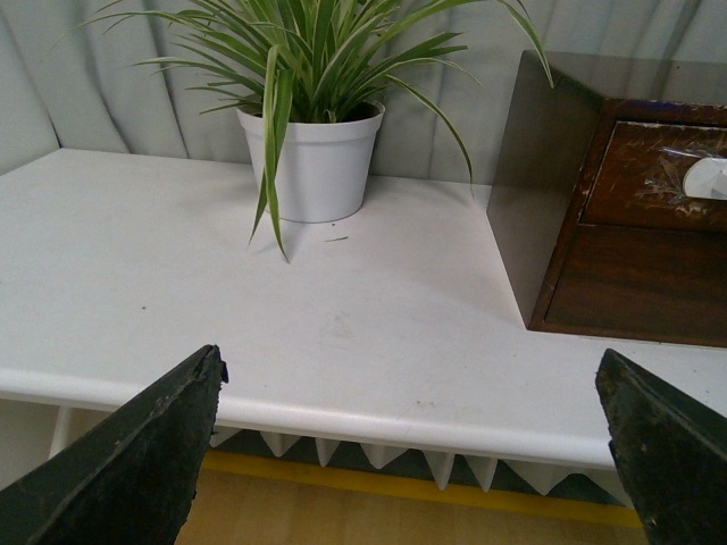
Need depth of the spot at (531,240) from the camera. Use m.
About 0.430 m
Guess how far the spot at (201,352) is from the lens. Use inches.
About 3.7 in
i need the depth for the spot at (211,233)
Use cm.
About 53.8 cm
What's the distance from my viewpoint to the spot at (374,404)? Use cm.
About 34.0 cm
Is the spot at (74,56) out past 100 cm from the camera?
No
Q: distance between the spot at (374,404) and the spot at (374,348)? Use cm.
About 6.3 cm
